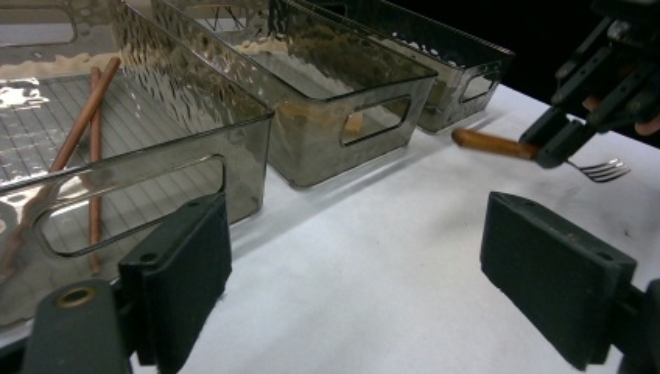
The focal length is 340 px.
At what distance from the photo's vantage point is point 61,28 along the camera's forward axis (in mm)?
307

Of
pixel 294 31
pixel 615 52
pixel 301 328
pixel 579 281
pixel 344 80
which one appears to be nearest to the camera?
pixel 579 281

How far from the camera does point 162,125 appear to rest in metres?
0.29

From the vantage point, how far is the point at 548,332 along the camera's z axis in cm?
7.7

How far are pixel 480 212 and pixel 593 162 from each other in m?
0.23

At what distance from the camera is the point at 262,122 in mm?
186

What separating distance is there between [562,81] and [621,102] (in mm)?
53

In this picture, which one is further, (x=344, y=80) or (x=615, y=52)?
(x=344, y=80)

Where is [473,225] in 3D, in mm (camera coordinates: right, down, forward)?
(115, 30, 270)

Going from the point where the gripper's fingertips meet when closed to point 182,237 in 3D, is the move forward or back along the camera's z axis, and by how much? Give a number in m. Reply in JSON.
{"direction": "back", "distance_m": 0.041}

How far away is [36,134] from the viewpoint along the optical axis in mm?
252

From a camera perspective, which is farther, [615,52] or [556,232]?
[615,52]

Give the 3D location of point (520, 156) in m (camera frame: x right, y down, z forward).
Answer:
(0.146, -0.024, 0.258)

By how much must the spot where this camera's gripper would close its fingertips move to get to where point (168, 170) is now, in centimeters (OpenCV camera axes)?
(-8.6, -1.5, 4.7)

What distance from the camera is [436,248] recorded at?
0.793ft

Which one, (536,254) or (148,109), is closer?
(536,254)

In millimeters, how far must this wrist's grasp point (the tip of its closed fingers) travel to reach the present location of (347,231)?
127

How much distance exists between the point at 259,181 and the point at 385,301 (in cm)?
10.7

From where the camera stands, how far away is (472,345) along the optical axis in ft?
0.62

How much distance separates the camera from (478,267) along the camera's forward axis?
23.5cm

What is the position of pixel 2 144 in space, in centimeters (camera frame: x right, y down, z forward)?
(-23.2, -3.1, 23.7)

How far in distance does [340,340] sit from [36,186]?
0.15 meters

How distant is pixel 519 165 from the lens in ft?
1.19

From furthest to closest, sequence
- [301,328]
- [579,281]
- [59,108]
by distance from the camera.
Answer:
[59,108] → [301,328] → [579,281]

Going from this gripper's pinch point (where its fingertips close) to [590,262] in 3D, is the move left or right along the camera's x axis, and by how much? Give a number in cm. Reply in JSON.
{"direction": "right", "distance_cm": 4.2}

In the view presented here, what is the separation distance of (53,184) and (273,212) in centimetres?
13.1

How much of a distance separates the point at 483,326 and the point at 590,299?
0.15 m
